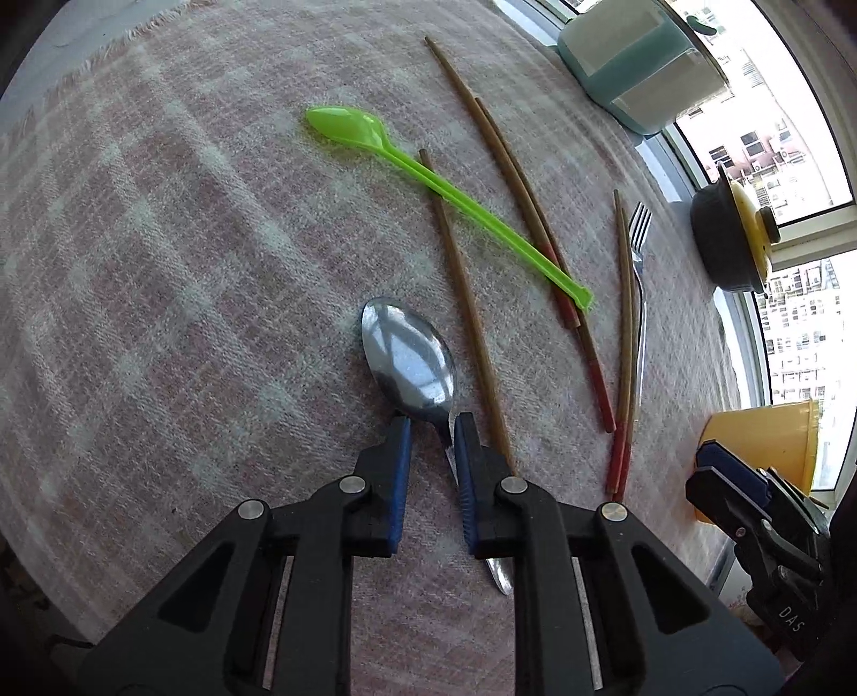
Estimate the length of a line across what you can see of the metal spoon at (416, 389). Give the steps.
Physical size ≈ 2.8 cm
Edge pixels: (395, 405), (454, 362)
Size in the image = √((454 - 395)² + (405 - 362)²) = 73 px
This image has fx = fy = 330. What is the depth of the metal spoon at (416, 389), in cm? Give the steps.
Depth = focal length · physical size / size in the image = 330 · 2.8 / 73 = 12.7 cm
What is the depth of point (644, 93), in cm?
20.6
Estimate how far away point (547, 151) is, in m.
0.189
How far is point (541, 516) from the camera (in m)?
0.065
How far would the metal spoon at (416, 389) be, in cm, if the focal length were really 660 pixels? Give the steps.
Depth = focal length · physical size / size in the image = 660 · 2.8 / 73 = 25.3 cm
